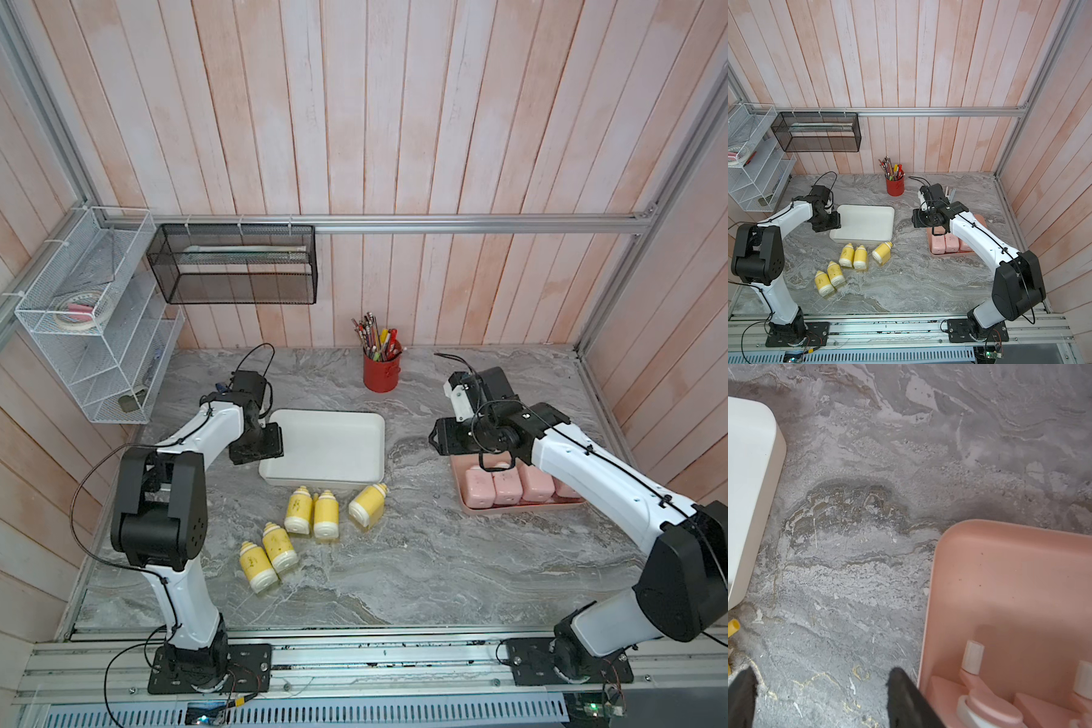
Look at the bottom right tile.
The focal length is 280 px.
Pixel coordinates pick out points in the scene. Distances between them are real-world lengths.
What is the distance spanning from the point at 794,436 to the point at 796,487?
48mm

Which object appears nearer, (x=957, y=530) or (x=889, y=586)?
(x=957, y=530)

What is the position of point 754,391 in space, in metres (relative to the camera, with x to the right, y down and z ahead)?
(-0.157, -0.151, 0.245)

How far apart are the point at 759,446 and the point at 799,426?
4.5cm

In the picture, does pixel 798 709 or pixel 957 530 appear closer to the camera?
pixel 957 530

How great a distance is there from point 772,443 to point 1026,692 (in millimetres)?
263

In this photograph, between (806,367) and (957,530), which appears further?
(806,367)

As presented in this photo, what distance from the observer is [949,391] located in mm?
253

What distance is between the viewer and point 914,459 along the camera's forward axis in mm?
249

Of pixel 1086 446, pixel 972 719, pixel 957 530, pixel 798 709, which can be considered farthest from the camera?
pixel 1086 446

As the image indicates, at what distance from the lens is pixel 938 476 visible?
0.816 feet

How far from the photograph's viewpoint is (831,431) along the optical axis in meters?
0.246

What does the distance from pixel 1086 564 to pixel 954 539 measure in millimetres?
89

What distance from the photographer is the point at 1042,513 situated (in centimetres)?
25.1

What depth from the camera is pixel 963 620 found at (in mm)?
242

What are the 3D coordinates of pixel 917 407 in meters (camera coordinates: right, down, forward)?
(0.005, -0.114, 0.251)

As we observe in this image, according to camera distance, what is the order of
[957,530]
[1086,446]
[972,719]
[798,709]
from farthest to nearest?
[1086,446] > [798,709] > [957,530] > [972,719]

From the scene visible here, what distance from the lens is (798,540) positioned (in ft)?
0.789

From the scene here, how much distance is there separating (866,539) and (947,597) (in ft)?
0.257

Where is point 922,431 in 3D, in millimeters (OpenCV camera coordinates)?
(9, -94, 250)

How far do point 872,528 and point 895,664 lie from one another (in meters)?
0.108

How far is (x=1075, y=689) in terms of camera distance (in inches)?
8.98

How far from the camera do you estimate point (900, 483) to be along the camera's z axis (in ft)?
0.811
